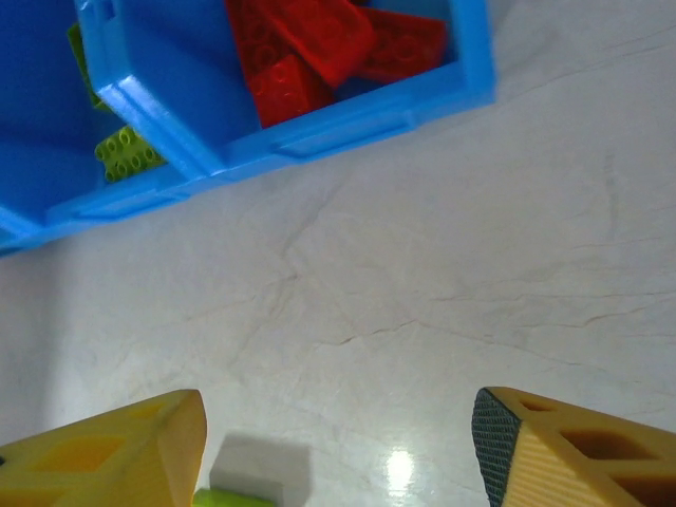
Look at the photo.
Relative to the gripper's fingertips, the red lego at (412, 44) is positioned 0.039 metres right, 0.076 metres up and 0.175 metres forward.
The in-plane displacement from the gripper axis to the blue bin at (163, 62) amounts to 0.081 metres left and 0.068 metres up.
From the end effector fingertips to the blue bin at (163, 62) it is 0.178 metres.
